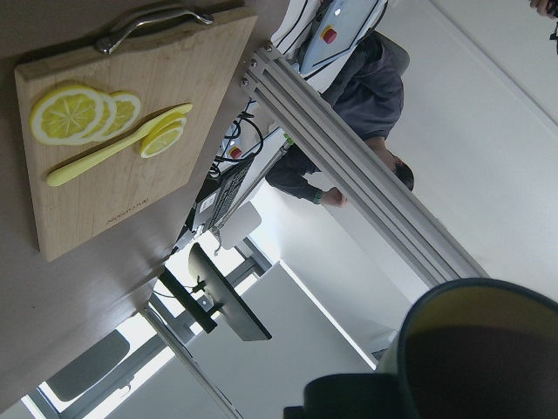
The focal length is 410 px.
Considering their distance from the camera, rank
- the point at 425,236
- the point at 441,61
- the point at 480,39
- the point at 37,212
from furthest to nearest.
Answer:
the point at 441,61 → the point at 480,39 → the point at 425,236 → the point at 37,212

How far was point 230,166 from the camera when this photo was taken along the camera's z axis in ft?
3.84

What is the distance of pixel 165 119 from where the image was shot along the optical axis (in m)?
0.43

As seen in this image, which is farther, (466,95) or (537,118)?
(466,95)

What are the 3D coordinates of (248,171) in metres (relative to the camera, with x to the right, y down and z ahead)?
(-0.105, -0.135, 1.358)

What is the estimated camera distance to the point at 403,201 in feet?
1.55

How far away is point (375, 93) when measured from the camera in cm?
142.6

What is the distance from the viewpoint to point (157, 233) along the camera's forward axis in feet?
2.76

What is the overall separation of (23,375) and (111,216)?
0.71 m

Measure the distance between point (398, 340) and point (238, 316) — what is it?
1.05 metres

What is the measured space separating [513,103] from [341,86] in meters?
1.30

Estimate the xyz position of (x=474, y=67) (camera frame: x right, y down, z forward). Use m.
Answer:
(1.038, -0.767, 2.153)

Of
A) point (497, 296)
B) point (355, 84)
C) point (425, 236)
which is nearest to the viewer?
point (497, 296)

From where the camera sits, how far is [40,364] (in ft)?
3.37

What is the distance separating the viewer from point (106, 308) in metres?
1.06

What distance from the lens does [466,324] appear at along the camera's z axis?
161mm

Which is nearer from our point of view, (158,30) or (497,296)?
(497,296)

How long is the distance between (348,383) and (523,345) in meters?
0.08

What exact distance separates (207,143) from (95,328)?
2.608 ft

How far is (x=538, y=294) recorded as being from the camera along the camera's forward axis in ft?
0.49

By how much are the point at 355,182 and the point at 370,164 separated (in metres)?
0.03

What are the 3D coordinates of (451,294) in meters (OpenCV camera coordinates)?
(0.062, 0.030, 0.147)

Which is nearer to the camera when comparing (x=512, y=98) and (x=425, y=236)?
(x=425, y=236)
